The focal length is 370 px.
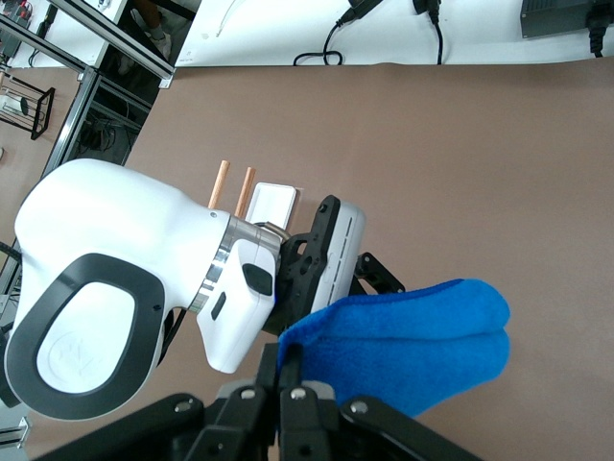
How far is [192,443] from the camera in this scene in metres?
0.106

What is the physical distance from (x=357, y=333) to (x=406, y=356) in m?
0.029

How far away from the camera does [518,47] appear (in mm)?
569

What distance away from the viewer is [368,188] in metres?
0.649

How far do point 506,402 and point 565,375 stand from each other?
0.251 feet

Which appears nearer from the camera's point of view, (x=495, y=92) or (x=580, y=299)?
(x=580, y=299)

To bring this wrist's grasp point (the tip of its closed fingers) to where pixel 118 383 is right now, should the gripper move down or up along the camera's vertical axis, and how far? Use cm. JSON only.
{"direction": "down", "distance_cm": 3.6}

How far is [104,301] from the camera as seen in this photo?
0.236 meters

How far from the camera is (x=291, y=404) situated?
0.112 m

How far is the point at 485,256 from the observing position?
1.698ft

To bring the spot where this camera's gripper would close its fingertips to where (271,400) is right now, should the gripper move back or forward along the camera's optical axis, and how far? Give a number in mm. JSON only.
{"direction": "back", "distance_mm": 38}

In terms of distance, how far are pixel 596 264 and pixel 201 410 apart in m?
0.509

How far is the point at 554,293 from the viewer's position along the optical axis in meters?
0.463

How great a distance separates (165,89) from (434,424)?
111.0 centimetres

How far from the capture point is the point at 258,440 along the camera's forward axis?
105mm

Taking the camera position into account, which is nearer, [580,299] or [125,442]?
[125,442]

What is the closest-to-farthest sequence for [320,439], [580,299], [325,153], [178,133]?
[320,439]
[580,299]
[325,153]
[178,133]

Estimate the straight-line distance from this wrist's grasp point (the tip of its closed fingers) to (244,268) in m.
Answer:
0.107

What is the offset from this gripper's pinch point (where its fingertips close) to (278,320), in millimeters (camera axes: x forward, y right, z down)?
(102, -11, 3)

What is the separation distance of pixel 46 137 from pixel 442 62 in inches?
66.44

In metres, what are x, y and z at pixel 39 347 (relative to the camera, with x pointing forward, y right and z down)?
(0.223, -0.164, 0.070)

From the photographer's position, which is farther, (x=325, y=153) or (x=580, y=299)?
(x=325, y=153)

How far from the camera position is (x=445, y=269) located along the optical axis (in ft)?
1.782

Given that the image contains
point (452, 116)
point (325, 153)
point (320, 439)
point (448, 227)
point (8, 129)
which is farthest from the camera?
point (8, 129)

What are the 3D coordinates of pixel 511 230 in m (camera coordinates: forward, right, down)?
(0.508, 0.279, -0.001)

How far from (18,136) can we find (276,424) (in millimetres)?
2232

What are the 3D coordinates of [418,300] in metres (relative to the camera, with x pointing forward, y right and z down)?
(0.191, 0.056, 0.035)
